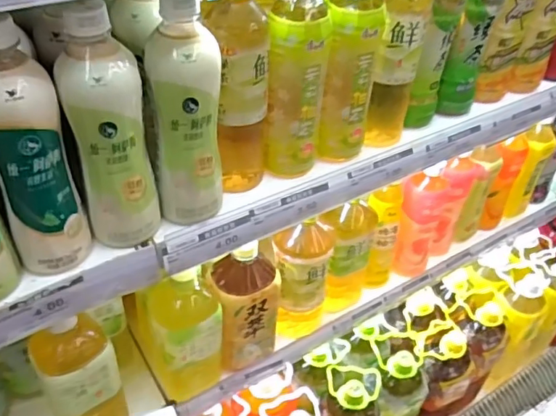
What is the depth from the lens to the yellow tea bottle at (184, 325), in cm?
65.7
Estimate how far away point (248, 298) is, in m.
0.656
